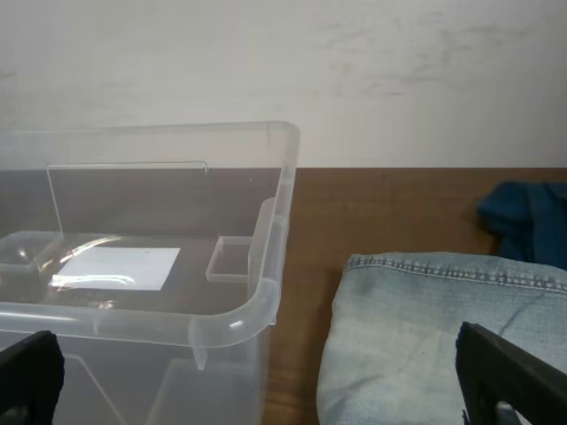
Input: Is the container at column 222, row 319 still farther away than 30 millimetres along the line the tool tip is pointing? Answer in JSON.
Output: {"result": true}
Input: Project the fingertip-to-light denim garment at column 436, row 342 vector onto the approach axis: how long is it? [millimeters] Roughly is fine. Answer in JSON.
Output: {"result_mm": 125}
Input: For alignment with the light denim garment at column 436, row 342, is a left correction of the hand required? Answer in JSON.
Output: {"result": false}
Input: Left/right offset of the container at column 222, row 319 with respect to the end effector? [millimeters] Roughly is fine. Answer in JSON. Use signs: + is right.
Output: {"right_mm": -9}
